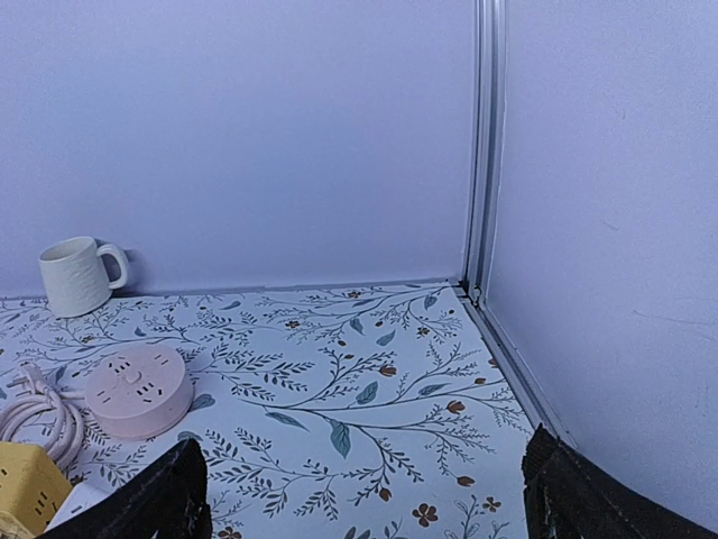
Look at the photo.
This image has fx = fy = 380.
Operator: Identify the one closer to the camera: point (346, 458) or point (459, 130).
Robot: point (346, 458)
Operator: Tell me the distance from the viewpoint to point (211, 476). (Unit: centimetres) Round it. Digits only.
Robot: 23
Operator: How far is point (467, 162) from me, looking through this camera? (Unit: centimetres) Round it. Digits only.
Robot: 48
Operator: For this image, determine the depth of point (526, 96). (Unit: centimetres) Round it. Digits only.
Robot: 37
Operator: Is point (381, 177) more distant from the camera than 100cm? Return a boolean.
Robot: False
